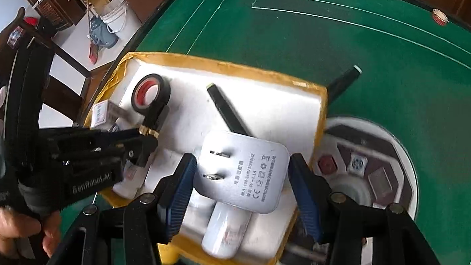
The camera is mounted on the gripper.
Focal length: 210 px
[request] I need the width of the white plug adapter. Tell me briefly.
[reply] About 47 mm, judging by the image.
[request] Could you figure out which of the lipstick and the white plug adapter is farther away? Tell me briefly.
[reply] The lipstick is the farther one.
